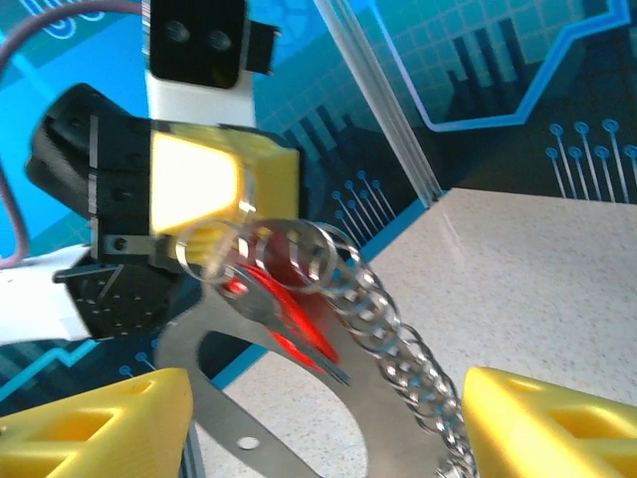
What's the spacing between the jaw tips and the red-headed key at [295, 314]? Round it. -> 3 cm.
